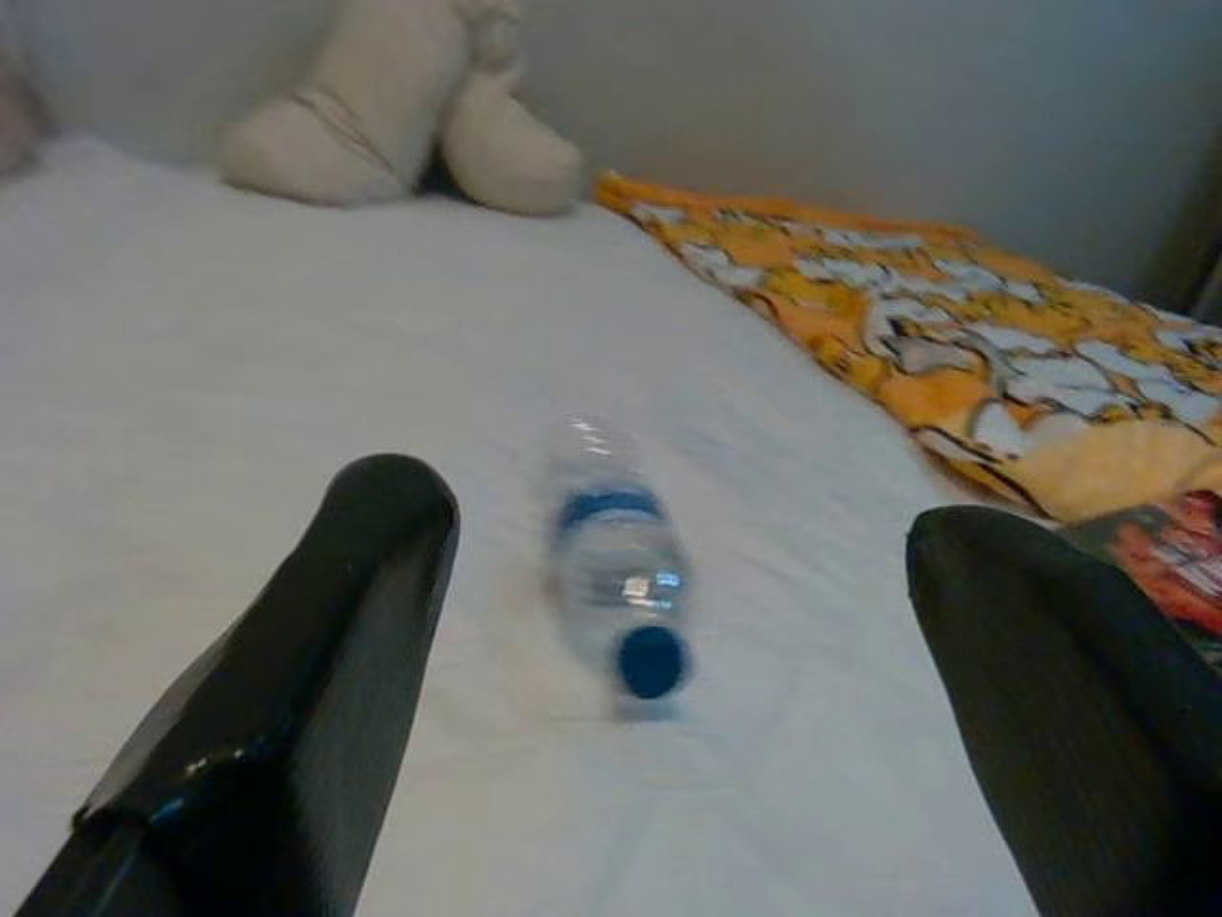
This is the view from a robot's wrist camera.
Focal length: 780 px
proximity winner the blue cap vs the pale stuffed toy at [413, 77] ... The blue cap.
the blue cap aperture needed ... 3 centimetres.
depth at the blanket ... 76 centimetres.
